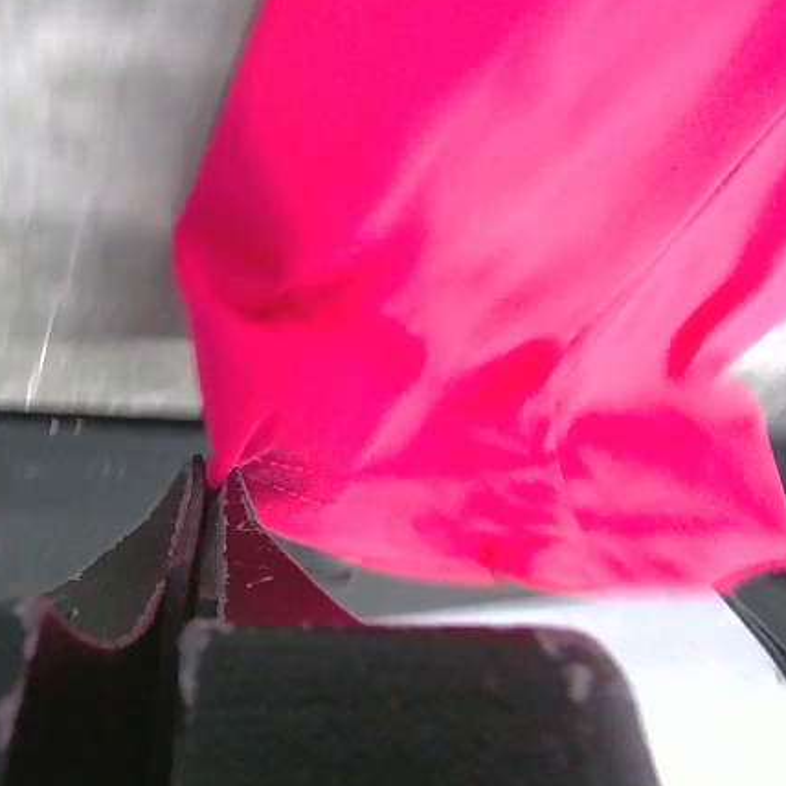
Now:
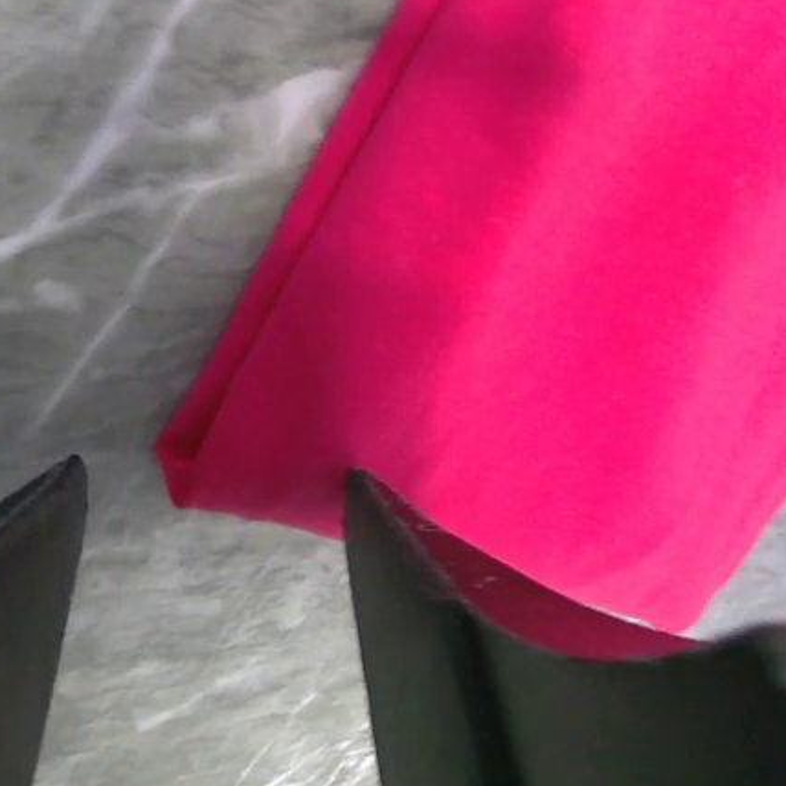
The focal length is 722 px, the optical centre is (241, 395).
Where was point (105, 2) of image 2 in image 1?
out of view
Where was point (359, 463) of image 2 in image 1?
moved
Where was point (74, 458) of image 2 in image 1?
moved
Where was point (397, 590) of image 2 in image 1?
on the gripper
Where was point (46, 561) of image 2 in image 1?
on the gripper
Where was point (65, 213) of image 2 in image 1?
out of view
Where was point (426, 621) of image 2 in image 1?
on the gripper
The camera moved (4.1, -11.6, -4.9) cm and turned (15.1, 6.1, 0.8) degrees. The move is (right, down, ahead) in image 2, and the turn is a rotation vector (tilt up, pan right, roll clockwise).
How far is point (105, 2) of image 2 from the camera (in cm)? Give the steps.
Same point in image 1: out of view, so can't triangulate
Estimated depth ≈ 11.1 cm
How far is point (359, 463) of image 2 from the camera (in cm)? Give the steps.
Same point in image 1: it moved, so can't triangulate
Estimated depth ≈ 15.9 cm
